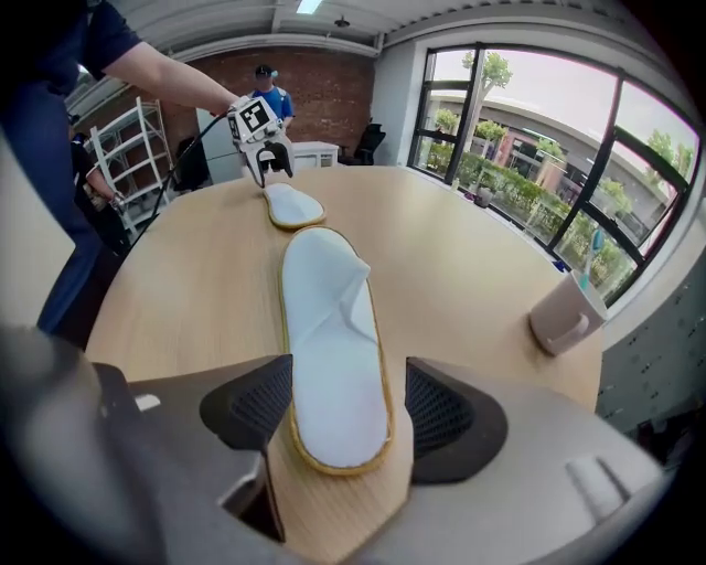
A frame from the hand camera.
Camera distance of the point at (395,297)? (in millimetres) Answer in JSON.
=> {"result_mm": 187}
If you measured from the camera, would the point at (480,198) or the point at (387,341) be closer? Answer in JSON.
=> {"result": "point at (387,341)"}
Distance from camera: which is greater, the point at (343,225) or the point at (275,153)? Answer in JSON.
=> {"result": "point at (275,153)"}
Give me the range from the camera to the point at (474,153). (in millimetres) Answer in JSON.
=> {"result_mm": 1596}
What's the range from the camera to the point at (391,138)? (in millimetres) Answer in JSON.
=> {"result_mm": 2401}
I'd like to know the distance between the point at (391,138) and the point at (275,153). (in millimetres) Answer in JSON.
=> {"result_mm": 3109}
